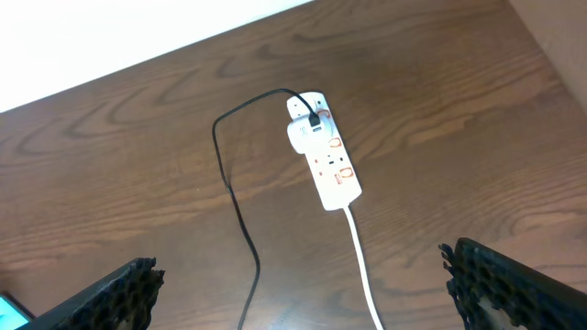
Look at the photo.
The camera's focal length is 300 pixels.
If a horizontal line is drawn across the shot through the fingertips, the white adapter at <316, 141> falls above it.
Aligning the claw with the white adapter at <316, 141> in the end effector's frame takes 0.038m right and 0.091m down.
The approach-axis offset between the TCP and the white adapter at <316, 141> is 0.367m.
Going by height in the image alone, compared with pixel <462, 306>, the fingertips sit higher.
